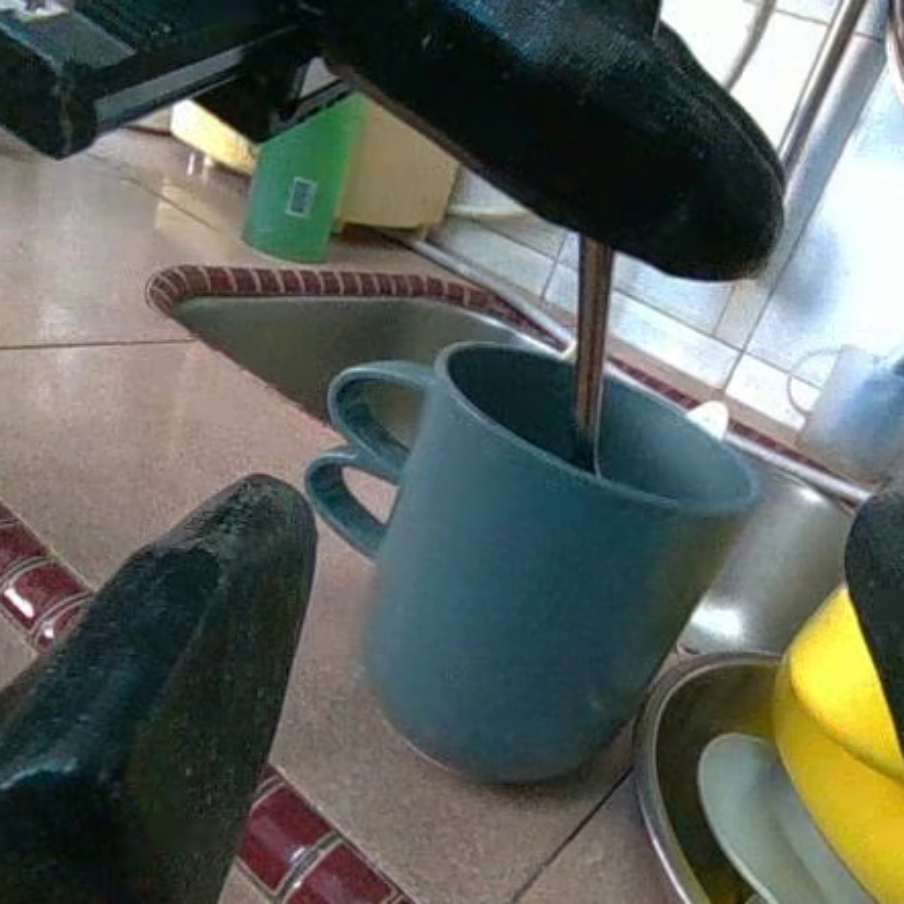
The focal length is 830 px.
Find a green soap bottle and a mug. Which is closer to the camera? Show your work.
Green soap bottle: at (301, 168), depth ≈ 56.3 cm
Mug: at (538, 588), depth ≈ 18.7 cm
Depths: 18.7 < 56.3
Closer to the camera: mug
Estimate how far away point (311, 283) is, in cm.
58.3
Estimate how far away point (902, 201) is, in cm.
60.4
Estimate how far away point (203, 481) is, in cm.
29.9
